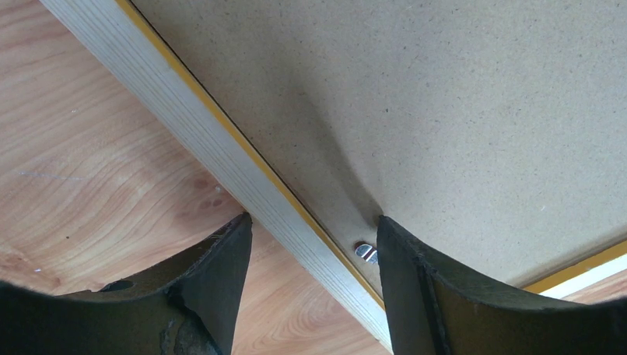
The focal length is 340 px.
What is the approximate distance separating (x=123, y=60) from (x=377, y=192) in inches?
4.12

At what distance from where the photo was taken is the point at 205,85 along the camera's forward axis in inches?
4.49

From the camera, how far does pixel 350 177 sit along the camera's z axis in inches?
5.55

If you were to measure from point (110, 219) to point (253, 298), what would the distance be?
0.269ft

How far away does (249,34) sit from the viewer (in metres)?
0.11

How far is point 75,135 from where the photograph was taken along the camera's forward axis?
0.12 m

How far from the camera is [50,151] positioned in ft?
0.40

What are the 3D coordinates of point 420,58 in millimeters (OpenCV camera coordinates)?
(37, -41, 118)

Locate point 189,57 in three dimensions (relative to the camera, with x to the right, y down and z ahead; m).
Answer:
(-0.040, -0.039, 0.109)

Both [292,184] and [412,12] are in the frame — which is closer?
[412,12]

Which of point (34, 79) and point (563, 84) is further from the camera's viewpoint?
point (563, 84)

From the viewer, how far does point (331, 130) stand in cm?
12.9

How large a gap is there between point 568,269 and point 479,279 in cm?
15.3

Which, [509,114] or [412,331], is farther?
[509,114]

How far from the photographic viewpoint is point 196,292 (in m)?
0.08

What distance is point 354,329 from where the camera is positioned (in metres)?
0.21

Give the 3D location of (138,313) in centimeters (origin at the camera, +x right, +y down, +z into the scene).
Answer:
(-2.8, 2.2, 5.3)

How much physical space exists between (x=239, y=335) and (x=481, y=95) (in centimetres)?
17.9

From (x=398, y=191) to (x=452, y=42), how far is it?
62 millimetres

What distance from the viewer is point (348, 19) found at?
0.11 metres

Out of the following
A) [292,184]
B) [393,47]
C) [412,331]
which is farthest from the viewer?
[292,184]

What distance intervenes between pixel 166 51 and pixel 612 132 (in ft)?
0.60

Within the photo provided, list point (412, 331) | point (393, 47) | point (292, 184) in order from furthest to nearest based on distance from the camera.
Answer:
1. point (292, 184)
2. point (393, 47)
3. point (412, 331)
